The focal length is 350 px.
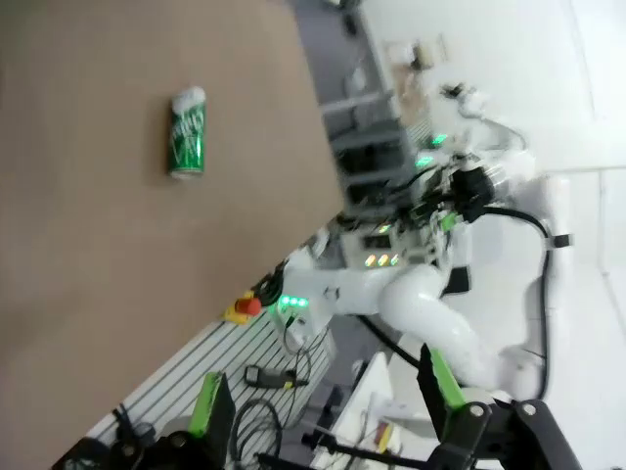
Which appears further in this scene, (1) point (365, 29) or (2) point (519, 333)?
(1) point (365, 29)

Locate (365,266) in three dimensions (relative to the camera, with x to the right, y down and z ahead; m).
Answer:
(0.430, 0.212, 2.941)

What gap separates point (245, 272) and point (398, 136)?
1.78m

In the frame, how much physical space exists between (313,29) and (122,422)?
324.4cm

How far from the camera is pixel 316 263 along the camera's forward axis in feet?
3.47

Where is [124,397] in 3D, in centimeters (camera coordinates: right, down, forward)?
(-25.1, 20.7, 39.6)

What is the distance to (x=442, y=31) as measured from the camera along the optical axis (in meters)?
3.10

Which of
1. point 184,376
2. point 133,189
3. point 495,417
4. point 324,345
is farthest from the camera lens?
point 324,345

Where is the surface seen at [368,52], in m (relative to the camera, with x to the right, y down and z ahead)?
(0.624, -2.160, 3.649)

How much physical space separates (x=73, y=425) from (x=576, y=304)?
3876mm

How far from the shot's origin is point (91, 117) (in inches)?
14.75

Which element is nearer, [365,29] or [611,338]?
[611,338]

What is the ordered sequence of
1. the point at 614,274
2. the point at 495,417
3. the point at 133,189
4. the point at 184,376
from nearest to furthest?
the point at 495,417 → the point at 133,189 → the point at 184,376 → the point at 614,274

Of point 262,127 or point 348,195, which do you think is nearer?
point 262,127

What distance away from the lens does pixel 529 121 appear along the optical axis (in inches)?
118.87

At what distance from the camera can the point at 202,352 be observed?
27.28 inches

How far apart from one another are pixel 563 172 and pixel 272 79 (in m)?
3.55

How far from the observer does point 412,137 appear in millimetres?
2191

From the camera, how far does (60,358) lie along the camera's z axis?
1.068 feet

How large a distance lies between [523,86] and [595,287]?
220.0 cm

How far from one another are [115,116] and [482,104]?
2285 mm

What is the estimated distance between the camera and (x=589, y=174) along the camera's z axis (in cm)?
283.6

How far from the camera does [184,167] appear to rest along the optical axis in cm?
46.5
